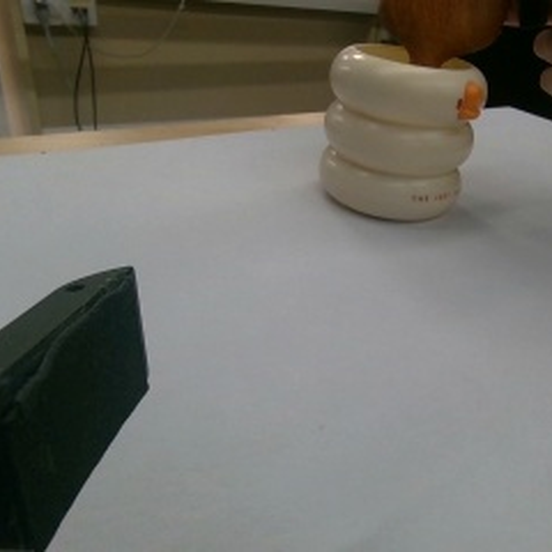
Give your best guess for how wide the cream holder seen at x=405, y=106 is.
My estimate is 9.7 centimetres.
